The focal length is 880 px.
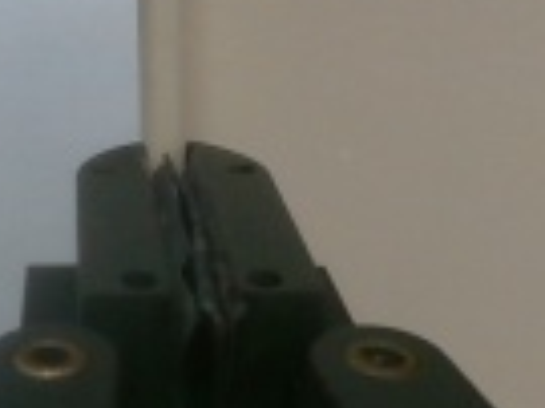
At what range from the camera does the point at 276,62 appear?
11.5 cm

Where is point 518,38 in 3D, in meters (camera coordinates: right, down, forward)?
(0.032, -0.023, 0.127)

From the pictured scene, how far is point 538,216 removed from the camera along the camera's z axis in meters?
0.12

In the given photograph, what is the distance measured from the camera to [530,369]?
0.374 ft

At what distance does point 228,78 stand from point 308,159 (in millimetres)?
14

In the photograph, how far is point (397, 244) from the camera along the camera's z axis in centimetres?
11.3

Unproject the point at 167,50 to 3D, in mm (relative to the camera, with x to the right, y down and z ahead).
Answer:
(-12, -17, 99)

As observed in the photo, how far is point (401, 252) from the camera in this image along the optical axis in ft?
0.37

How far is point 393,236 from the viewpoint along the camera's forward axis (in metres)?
0.11

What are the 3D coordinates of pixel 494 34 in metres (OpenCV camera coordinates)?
(0.029, -0.023, 0.126)

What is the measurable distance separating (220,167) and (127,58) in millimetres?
274

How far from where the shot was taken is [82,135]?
30.5cm

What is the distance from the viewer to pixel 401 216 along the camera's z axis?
0.12 meters

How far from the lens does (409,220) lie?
0.376 ft
